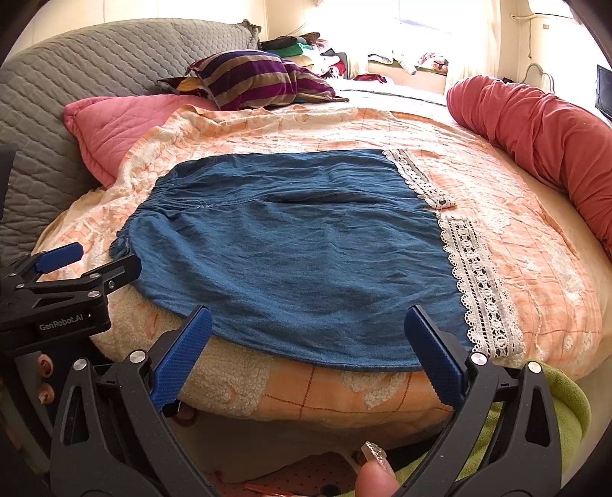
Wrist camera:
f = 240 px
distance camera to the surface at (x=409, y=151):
473 millimeters
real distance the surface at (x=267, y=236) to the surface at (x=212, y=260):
68 millimeters
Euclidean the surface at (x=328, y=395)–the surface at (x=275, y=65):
948 millimeters
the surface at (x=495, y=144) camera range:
563 millimeters
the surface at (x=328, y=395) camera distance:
158 millimeters
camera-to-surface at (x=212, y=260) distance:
238 millimeters
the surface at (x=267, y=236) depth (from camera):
266 millimeters
